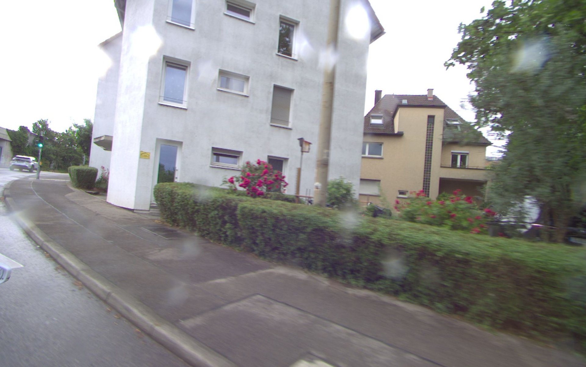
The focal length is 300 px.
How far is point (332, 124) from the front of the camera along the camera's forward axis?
231 inches

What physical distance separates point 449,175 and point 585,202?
20830 mm

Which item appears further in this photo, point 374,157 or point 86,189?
point 374,157

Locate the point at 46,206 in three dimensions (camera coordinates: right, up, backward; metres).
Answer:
(-7.41, -0.43, -9.00)

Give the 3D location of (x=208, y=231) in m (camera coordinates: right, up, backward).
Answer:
(-2.02, -0.89, -7.11)

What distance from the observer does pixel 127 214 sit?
9254mm

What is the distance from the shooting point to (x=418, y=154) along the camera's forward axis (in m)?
24.2

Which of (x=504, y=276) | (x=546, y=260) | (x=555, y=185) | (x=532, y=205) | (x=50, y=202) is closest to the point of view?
(x=546, y=260)

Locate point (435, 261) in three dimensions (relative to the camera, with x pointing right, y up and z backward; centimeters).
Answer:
(183, -86, -389)

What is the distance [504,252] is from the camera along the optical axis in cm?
353

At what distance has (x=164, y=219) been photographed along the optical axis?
851 cm

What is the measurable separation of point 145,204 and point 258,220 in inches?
242

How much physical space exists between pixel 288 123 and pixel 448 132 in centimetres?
734

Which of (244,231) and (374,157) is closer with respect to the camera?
(244,231)

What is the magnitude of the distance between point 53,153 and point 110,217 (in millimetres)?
72358

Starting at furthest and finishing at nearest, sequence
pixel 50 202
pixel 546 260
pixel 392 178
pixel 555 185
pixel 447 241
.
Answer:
1. pixel 392 178
2. pixel 50 202
3. pixel 555 185
4. pixel 447 241
5. pixel 546 260

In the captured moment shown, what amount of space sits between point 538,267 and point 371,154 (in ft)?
86.9

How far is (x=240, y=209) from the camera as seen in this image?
5.87 meters

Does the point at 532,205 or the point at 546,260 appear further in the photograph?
the point at 532,205

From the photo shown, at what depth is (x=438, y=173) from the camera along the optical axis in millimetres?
23898

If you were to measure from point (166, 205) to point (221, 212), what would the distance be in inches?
109

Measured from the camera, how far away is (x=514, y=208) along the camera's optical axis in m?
5.48

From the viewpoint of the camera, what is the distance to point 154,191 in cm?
1036
